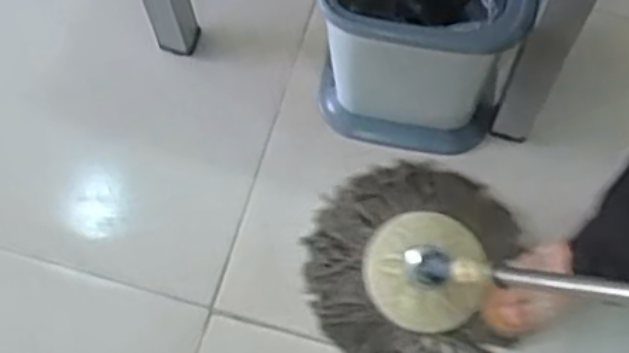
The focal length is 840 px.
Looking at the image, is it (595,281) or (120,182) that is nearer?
(595,281)

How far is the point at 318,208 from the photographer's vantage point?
1181mm

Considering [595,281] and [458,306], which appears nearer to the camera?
[595,281]

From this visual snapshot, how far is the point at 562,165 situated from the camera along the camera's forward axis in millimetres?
1176

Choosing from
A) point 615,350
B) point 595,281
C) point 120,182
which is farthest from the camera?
point 120,182

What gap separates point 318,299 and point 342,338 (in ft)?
0.19

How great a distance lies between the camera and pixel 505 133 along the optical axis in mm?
1196

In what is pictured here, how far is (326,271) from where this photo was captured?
1145mm

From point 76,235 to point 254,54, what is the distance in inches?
14.85

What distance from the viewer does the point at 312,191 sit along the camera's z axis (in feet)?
3.93

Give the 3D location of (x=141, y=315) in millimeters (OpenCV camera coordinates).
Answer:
(-228, 181, 1140)

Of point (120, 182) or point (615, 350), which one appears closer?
point (615, 350)

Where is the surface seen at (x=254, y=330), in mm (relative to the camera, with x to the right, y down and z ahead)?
(-79, 199, 1128)

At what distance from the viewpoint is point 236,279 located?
114.8cm

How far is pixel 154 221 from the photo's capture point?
1.20m

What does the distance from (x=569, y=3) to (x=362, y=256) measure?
1.440ft

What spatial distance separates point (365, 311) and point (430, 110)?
0.30m

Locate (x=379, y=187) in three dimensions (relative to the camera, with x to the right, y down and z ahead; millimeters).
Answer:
(91, 14, 1188)

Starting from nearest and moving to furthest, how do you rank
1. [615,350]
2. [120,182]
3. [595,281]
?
[595,281] < [615,350] < [120,182]

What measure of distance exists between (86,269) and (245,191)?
241 millimetres

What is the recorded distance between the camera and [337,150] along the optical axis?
3.998 ft

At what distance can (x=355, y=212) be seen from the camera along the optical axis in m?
1.17

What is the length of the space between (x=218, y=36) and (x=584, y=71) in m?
0.58
